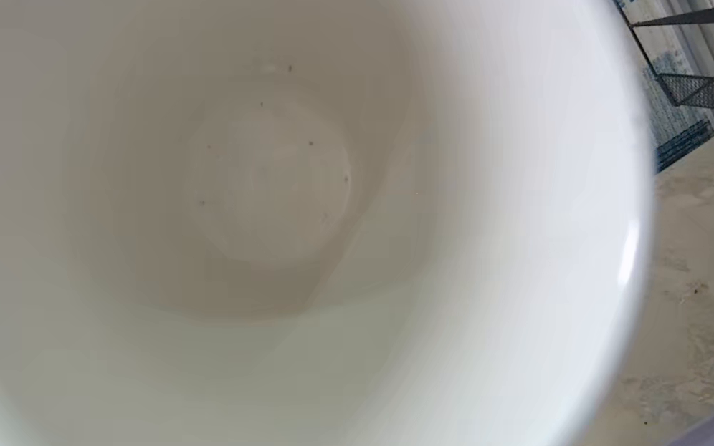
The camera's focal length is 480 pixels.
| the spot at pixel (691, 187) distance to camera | 66.4 cm |
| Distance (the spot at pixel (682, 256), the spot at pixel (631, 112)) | 60.7 cm |
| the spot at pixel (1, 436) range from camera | 4.9 cm |
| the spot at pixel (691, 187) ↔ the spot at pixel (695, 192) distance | 1.2 cm |
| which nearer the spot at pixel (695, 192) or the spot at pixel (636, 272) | The spot at pixel (636, 272) |
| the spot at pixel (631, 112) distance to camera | 6.0 cm |
